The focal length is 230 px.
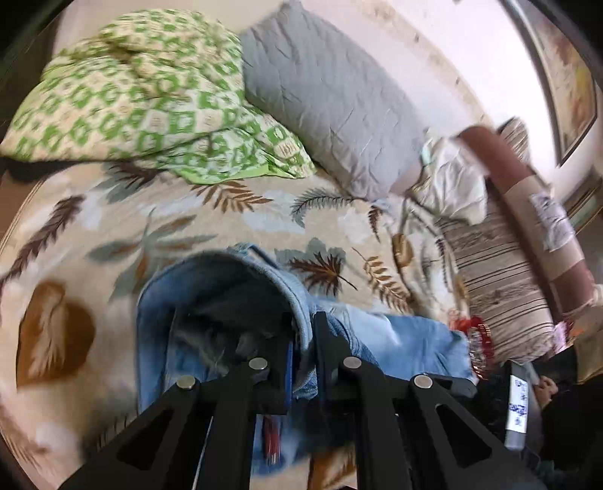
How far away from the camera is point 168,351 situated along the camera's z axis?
0.191 m

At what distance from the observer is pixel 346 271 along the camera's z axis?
1.394 feet

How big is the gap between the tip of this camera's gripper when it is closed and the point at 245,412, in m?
0.074

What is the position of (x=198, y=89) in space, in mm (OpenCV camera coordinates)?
(-167, -279, 281)

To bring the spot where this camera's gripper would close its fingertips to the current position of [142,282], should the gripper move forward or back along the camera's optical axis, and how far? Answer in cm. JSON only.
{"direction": "forward", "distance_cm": 9.8}

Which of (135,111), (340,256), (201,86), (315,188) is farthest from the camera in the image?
(315,188)

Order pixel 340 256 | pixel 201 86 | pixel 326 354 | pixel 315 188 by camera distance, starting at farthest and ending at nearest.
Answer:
1. pixel 315 188
2. pixel 340 256
3. pixel 201 86
4. pixel 326 354

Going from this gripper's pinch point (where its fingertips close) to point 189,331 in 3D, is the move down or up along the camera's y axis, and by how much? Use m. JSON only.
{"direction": "down", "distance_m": 0.033}

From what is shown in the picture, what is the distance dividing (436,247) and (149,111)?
0.875 meters

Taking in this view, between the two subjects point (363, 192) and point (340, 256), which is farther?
point (363, 192)

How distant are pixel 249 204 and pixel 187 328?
253 millimetres

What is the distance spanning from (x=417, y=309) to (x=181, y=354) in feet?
1.506

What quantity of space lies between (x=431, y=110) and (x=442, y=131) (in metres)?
0.162

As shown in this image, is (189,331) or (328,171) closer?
(189,331)

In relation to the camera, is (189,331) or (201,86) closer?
(189,331)

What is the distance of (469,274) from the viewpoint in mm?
675

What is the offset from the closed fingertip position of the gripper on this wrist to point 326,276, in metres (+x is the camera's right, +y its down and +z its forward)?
(0.047, -0.004, 0.261)

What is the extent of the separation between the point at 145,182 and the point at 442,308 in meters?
0.729

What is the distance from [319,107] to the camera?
0.417 m

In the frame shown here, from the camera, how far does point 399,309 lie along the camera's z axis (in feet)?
1.448

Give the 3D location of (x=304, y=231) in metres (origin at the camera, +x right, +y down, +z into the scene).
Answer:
(0.009, -0.049, 0.423)

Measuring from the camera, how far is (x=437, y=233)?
77.5cm

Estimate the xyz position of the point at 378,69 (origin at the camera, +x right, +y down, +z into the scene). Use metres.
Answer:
(0.214, -0.509, 0.441)

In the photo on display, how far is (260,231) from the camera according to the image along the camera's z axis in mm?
368

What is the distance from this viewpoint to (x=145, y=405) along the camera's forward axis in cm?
15.5

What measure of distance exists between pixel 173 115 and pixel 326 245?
356 millimetres

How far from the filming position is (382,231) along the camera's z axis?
0.569m
